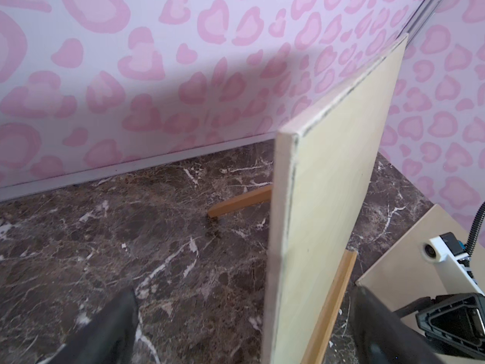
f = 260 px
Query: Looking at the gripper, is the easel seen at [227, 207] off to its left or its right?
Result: left
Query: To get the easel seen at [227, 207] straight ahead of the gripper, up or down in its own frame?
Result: down
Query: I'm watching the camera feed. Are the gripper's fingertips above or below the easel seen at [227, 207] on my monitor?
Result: below
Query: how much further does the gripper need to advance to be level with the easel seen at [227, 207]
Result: ~257 mm
